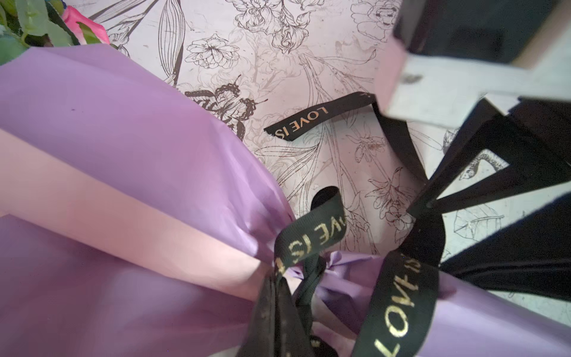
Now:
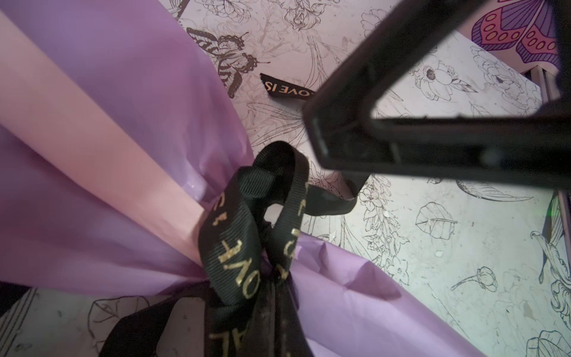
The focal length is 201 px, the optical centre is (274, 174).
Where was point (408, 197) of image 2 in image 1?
hidden
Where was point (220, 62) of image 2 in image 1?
[221, 117]
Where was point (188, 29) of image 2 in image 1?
[187, 94]
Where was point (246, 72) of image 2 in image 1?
[247, 119]
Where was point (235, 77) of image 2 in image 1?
[238, 128]
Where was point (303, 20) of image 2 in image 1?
[291, 39]
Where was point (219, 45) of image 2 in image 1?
[216, 99]
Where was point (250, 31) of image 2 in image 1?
[242, 73]
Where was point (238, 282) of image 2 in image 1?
moved
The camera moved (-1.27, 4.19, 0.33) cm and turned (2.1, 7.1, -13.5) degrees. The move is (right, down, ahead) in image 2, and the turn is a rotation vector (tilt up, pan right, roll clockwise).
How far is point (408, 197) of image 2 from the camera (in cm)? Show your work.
In image 1: hidden, so can't triangulate
Depth by eye ≈ 19.2 cm
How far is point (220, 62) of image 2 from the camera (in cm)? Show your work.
In image 1: (221, 117)
Lens distortion: small, but non-square pixels can throw off triangulation
Depth by eye ≈ 20.0 cm
